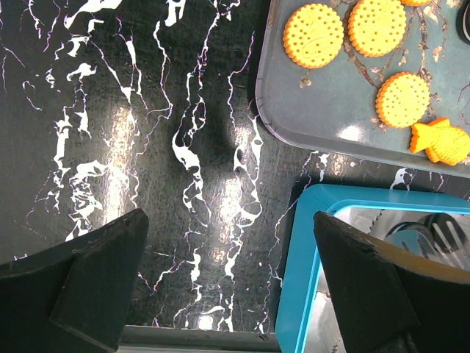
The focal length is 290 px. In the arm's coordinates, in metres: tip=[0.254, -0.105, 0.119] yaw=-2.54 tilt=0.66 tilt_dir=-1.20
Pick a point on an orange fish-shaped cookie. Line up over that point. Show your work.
Orange fish-shaped cookie: pixel (446, 143)
Spot straight below the gripper: (212, 173)
Gap right in the image ≈ 0.214 m
Gap up in the image ≈ 0.028 m
Image right, in the arm's axes = (cos(yaw), sin(yaw)) = (cos(-2.54), sin(-2.54)) = (-0.824, -0.566)
Image up, in the arm's axes = (-sin(yaw), cos(yaw)) = (0.566, -0.824)
Move = gap right * image right + gap up * image up = 0.214 * (-0.824, -0.566) + 0.028 * (0.566, -0.824) = (-0.160, -0.144) m
Goal = tip + move = (0.254, -0.105) + (-0.160, -0.144) = (0.094, -0.249) m
Distance to move = sqrt((-0.160)^2 + (-0.144)^2) = 0.215 m
Lined up before the move (within 0.02 m)? 0.215 >= 0.02, so no
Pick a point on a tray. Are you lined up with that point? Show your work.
Tray: pixel (325, 115)
Spot straight below the gripper: (212, 173)
Gap right in the image ≈ 0.101 m
Gap up in the image ≈ 0.051 m
Image right, in the arm's axes = (cos(yaw), sin(yaw)) = (cos(-2.54), sin(-2.54)) = (-0.824, -0.566)
Image up, in the arm's axes = (-sin(yaw), cos(yaw)) = (0.566, -0.824)
Move = gap right * image right + gap up * image up = 0.101 * (-0.824, -0.566) + 0.051 * (0.566, -0.824) = (-0.054, -0.099) m
Goal = tip + move = (0.254, -0.105) + (-0.054, -0.099) = (0.200, -0.204) m
Distance to move = sqrt((-0.054)^2 + (-0.099)^2) = 0.113 m
Lined up (within 0.02 m)? 0.113 >= 0.02, so no
